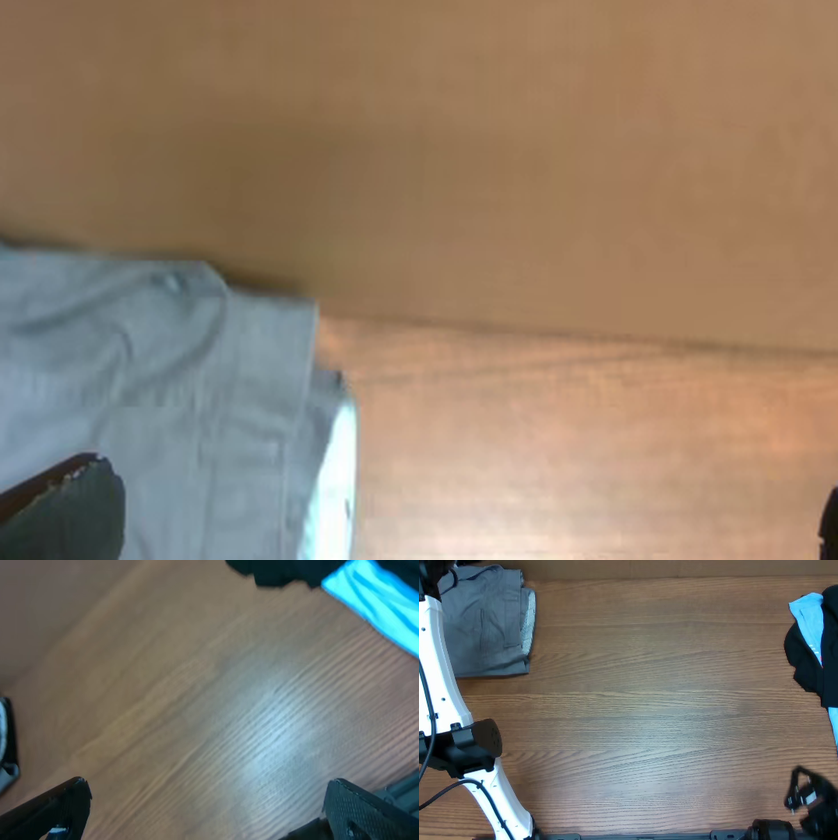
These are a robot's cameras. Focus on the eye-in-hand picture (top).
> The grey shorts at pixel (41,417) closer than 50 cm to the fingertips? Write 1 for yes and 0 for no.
1
